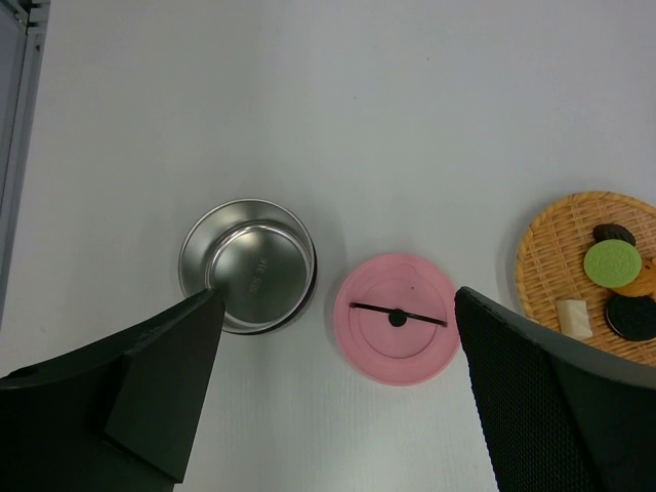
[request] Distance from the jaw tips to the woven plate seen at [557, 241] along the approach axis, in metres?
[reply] That'd be 0.176 m.
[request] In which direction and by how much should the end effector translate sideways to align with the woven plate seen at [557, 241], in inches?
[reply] Around 8.6 in right.
